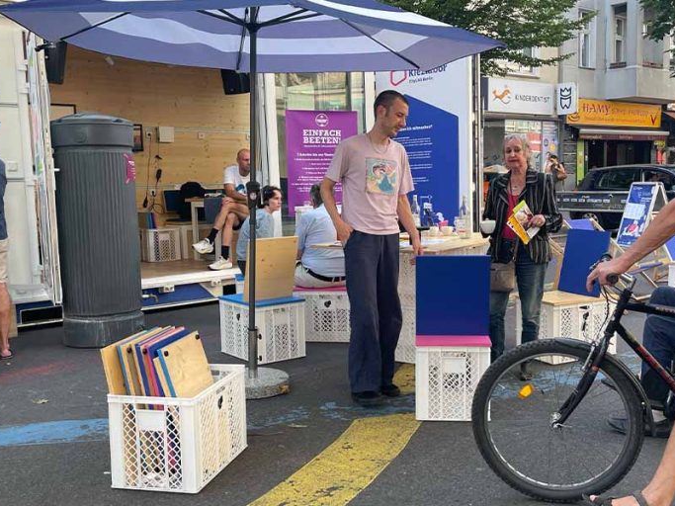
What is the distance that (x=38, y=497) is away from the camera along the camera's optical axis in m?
3.42

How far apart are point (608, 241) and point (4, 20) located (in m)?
5.29

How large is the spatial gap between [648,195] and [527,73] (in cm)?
1421

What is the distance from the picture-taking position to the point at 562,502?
315cm

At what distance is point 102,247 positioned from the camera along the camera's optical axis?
6388mm

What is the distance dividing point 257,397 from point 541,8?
41.6 feet

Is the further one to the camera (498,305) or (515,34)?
(515,34)

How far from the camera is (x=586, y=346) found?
3.09 m

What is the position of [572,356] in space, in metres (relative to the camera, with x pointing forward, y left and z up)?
(3.08, -0.97, -0.43)

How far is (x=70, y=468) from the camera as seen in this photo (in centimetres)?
374

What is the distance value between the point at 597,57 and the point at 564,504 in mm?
23938

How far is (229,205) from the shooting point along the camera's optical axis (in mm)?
9382

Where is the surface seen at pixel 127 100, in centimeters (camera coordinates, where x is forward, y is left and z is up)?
(1149, 315, 230)

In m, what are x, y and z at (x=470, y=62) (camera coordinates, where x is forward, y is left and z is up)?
(7.31, -1.30, 1.85)

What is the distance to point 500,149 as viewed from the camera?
72.8ft

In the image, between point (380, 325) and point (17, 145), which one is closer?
point (380, 325)

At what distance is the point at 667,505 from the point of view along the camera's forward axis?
271 cm

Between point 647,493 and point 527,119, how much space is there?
21.0m

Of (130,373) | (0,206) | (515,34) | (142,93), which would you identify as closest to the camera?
(130,373)

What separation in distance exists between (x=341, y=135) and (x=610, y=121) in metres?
18.8

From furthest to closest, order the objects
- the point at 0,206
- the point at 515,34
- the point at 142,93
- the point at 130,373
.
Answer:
the point at 515,34 → the point at 142,93 → the point at 0,206 → the point at 130,373

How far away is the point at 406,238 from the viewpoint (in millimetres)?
5891
